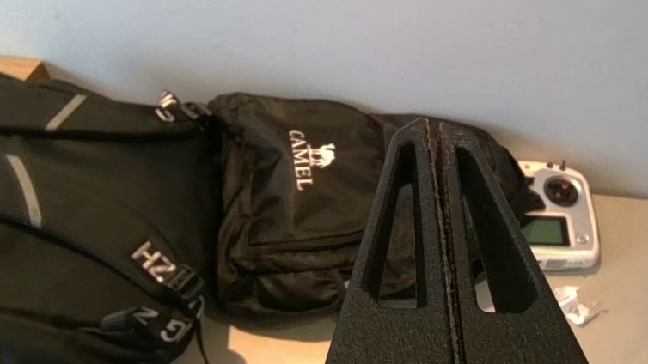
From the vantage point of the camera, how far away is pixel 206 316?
0.686m

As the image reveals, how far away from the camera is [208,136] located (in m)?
0.728

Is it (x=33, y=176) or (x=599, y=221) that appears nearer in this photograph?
(x=33, y=176)

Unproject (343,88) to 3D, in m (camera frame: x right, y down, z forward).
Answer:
(0.027, -0.124, 0.736)

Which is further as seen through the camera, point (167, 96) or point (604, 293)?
point (167, 96)

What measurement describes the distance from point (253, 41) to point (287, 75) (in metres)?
0.063

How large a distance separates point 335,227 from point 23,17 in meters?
0.501

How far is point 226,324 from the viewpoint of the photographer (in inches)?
26.51

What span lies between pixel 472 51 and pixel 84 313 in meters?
0.494

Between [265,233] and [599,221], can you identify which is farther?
[599,221]

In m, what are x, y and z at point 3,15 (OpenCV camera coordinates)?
(-0.418, -0.219, 0.767)

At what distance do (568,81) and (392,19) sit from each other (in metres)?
0.231

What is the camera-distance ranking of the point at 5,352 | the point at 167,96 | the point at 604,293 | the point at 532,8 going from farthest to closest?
the point at 167,96 → the point at 604,293 → the point at 532,8 → the point at 5,352

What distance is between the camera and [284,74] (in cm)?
73.9

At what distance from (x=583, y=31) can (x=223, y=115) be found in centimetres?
45.5

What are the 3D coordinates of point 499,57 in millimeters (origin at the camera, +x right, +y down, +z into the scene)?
(213, -151, 649)

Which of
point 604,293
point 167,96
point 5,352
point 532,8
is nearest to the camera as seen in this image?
point 5,352

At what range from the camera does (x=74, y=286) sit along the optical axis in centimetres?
52.7

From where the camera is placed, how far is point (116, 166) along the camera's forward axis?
603 mm

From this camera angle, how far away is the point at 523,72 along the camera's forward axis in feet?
2.159

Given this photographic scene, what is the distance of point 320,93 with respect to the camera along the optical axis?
749 mm

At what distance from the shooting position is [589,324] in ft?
2.091

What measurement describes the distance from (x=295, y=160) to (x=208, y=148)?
0.124 metres
